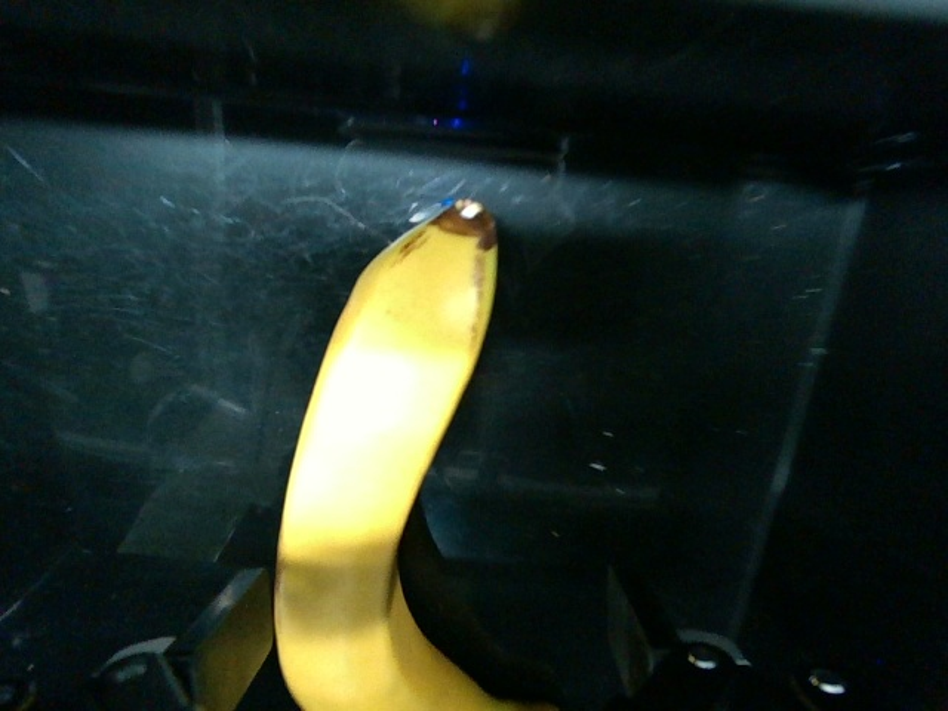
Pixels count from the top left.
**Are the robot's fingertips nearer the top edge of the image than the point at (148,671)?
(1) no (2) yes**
2

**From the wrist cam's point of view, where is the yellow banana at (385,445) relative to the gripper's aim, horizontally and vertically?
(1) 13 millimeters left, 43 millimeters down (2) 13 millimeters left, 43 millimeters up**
2

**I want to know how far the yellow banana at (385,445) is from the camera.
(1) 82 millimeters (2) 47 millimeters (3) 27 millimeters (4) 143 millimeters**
4

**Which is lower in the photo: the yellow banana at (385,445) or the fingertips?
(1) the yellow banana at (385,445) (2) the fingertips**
2

